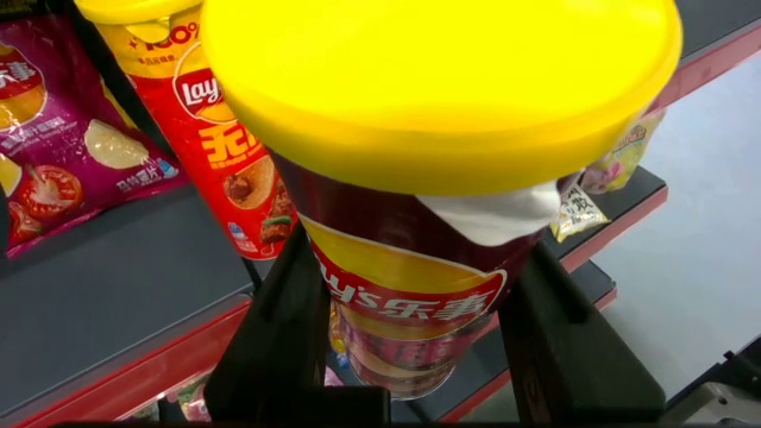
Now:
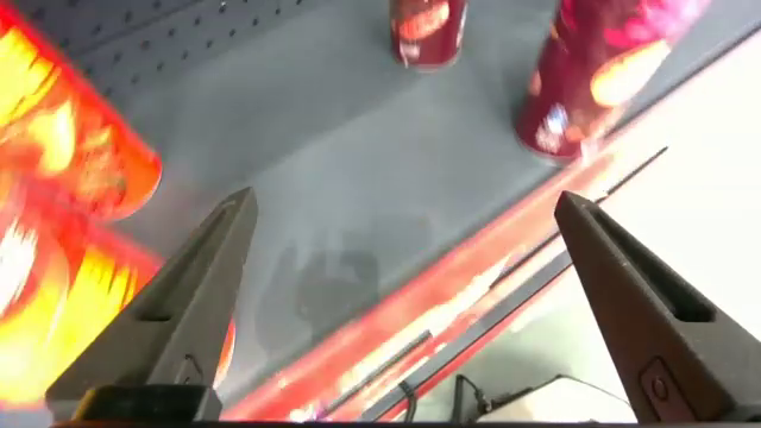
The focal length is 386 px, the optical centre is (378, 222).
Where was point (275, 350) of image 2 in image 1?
hidden
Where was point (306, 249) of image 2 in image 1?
hidden
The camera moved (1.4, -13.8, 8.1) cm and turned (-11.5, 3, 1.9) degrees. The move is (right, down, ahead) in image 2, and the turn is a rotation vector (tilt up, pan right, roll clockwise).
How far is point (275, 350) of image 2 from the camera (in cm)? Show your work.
Same point in image 1: hidden, so can't triangulate
Depth by eye ≈ 24.3 cm
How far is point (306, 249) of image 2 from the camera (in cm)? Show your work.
Same point in image 1: hidden, so can't triangulate
Depth by eye ≈ 27.6 cm
